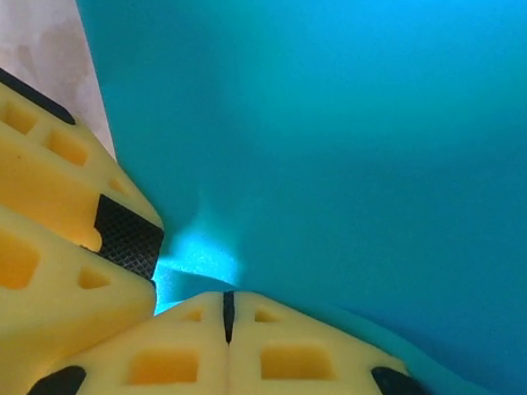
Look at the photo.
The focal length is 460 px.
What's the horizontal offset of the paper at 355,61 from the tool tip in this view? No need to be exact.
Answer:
2 cm right
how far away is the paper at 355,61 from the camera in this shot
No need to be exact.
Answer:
7 cm
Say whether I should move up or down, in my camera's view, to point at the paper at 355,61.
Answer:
up
